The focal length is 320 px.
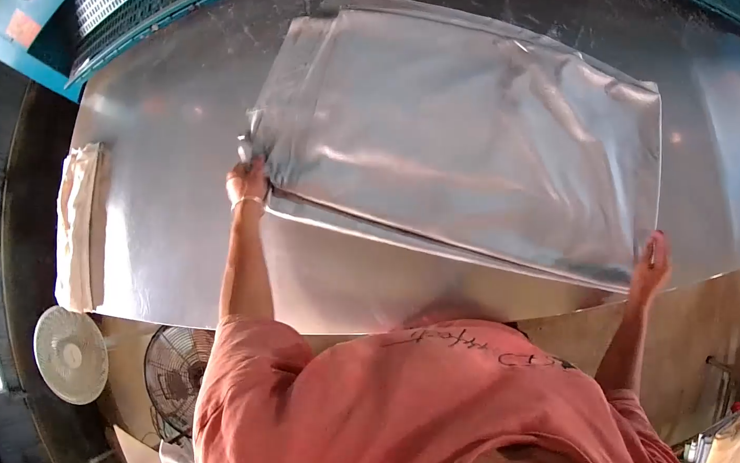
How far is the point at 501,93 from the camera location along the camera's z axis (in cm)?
48.7

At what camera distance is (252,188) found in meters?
0.497

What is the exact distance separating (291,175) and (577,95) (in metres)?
0.535

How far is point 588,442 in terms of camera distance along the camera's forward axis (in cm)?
15.7

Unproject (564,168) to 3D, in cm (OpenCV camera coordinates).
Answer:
(32.3, -10.7, 46.3)

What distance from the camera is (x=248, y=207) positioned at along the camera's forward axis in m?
0.467

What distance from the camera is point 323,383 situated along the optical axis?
0.682 ft

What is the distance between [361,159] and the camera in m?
0.524

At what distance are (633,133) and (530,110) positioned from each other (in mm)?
226

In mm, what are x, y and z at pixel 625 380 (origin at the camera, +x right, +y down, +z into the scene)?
(342, 217, 307)

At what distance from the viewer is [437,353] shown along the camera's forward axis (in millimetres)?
252

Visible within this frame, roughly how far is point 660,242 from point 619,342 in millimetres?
185

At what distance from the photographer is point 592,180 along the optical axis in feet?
1.495

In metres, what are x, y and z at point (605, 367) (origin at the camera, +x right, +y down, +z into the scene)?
(0.335, 0.209, 0.351)

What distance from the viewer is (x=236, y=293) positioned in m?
0.377
